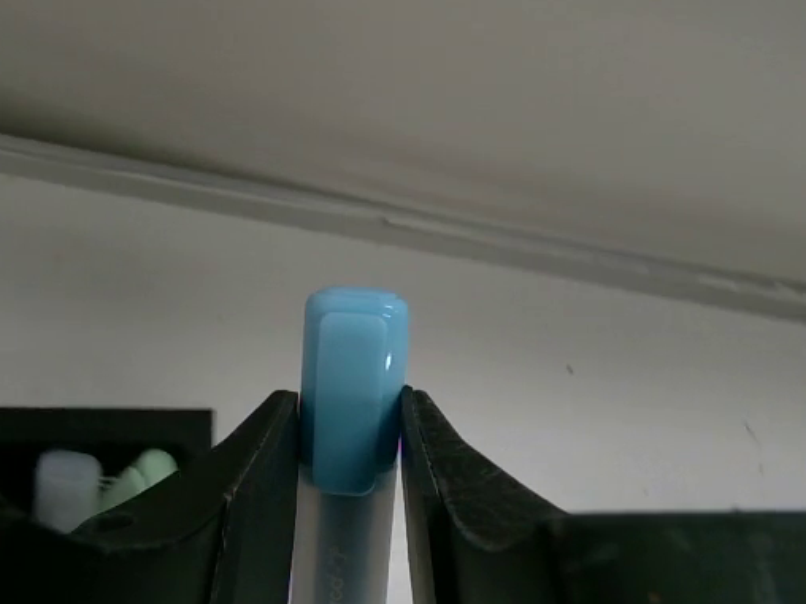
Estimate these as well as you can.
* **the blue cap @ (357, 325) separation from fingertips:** 25 millimeters
